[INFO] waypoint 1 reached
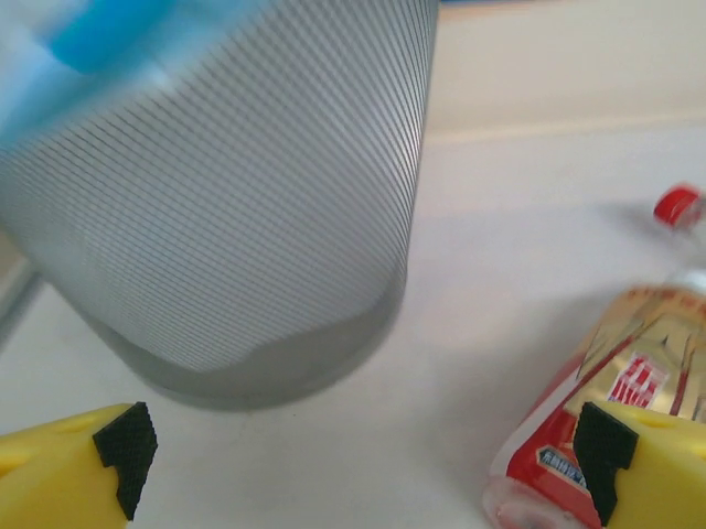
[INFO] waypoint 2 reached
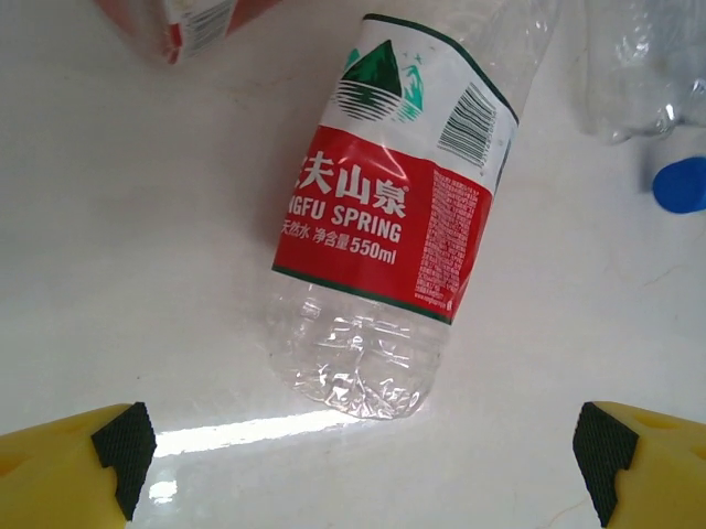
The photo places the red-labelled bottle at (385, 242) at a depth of 13.8 centimetres.
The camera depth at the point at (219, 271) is 16.4 centimetres.
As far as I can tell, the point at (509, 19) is 20.7 centimetres from the camera.
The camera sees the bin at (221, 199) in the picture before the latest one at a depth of 14.7 centimetres.
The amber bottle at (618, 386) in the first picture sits 17.8 centimetres from the camera.
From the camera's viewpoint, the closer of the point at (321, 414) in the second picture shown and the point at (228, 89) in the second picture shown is the point at (228, 89) in the second picture shown.
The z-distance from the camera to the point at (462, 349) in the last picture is 21.6 centimetres.
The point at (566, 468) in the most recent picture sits 25.9 centimetres from the camera.
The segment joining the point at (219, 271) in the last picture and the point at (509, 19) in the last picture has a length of 17.9 centimetres.
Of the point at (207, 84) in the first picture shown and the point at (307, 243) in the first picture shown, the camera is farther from the point at (307, 243) in the first picture shown.
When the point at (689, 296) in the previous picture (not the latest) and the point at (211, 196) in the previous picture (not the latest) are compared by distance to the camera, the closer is the point at (211, 196) in the previous picture (not the latest).
